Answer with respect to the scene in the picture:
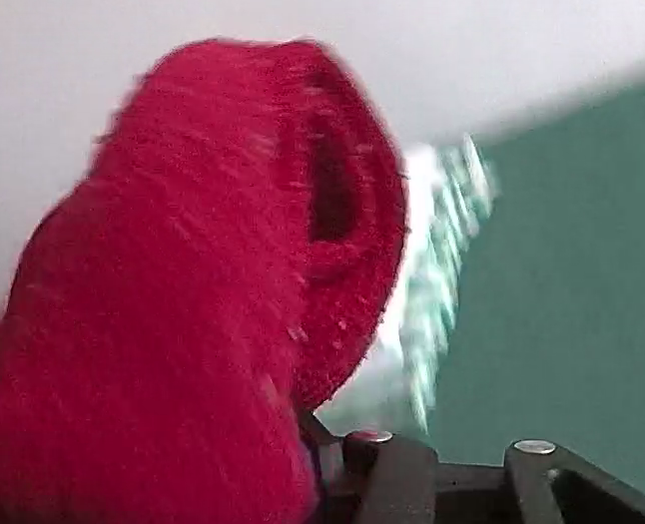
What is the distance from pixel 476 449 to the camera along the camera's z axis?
370mm

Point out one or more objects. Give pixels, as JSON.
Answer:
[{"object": "red garment", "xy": [203, 268]}]

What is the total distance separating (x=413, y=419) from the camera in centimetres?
38.4

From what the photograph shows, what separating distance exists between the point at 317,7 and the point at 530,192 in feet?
0.636

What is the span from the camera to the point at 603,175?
1.493ft

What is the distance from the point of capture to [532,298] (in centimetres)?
42.2

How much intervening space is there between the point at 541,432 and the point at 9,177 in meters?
0.538

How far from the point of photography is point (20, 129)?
24.35 inches

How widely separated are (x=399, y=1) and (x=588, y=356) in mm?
266

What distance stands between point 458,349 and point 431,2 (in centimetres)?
23.1

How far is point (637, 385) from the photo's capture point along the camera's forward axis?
341 mm

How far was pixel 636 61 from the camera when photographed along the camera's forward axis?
0.476 metres

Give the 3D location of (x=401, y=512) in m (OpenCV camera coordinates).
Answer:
(0.010, 0.029, 0.084)

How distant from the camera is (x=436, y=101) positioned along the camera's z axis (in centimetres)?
53.3

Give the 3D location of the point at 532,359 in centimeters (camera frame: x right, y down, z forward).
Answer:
(11.5, 5.3, 39.1)
